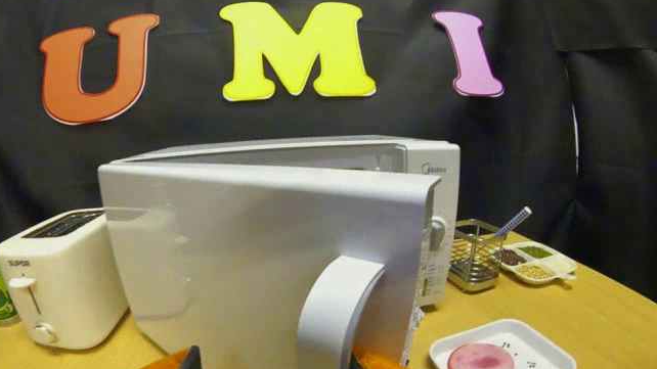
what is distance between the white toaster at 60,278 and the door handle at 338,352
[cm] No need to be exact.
approximately 32 cm
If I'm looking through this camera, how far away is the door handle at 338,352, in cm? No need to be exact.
approximately 11 cm
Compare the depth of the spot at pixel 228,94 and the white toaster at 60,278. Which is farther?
the spot at pixel 228,94
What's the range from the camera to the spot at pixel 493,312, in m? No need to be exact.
approximately 0.39 m
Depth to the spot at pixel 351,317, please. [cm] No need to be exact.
approximately 11 cm
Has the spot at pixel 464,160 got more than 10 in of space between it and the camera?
yes
